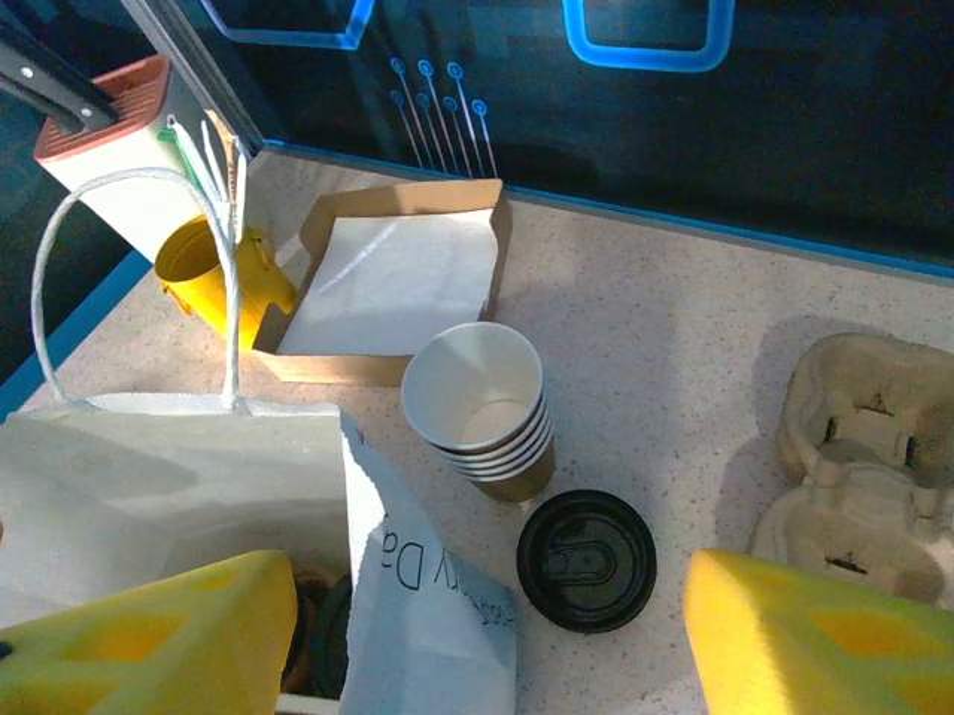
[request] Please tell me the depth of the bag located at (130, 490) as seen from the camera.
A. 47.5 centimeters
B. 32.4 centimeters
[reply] B. 32.4 centimeters
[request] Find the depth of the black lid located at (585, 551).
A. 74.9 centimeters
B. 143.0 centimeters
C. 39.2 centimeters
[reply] C. 39.2 centimeters
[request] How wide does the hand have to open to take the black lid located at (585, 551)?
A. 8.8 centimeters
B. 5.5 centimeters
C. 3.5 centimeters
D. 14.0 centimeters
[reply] A. 8.8 centimeters
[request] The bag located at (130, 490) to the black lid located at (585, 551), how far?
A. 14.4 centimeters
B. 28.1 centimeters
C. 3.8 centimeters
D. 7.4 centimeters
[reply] B. 28.1 centimeters
